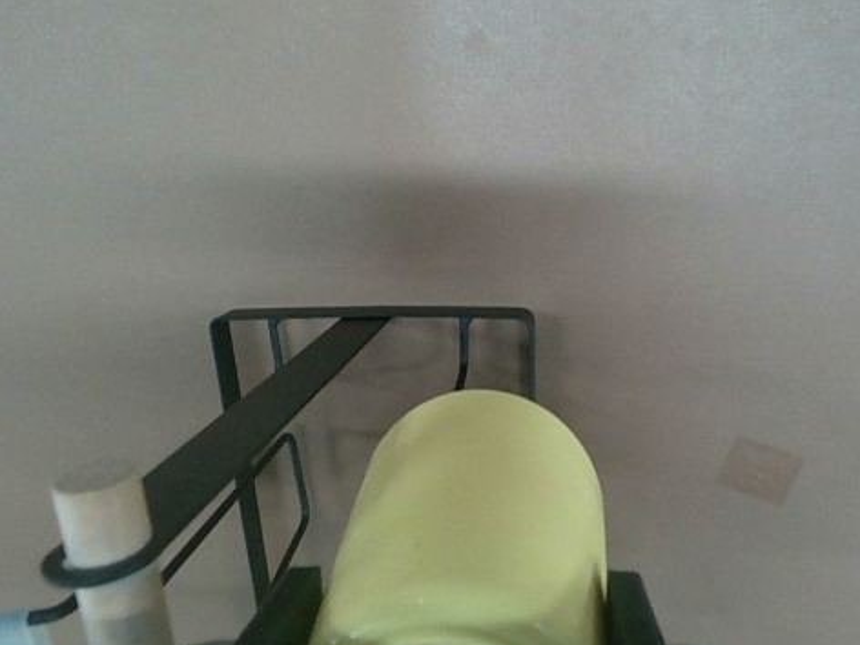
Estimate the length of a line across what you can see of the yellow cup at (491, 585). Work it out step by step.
Real span ≈ 5.5 cm
Edge pixels: (330, 585), (604, 585)
Apparent span = 604 − 330 = 274 px
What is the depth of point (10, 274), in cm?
29.9
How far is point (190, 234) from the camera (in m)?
0.29
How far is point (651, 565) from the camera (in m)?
0.31
